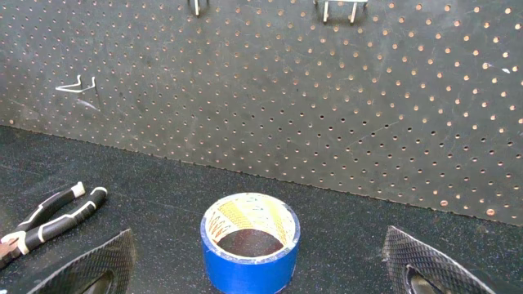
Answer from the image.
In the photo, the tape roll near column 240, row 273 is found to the left of the gripper.
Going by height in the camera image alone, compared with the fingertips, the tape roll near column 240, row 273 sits lower.
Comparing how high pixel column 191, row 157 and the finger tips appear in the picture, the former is higher.
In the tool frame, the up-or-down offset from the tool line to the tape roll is 12.4 cm down.
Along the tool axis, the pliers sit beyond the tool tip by 12.7 cm.
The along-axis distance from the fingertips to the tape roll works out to 7.4 cm.
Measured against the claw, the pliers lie left.
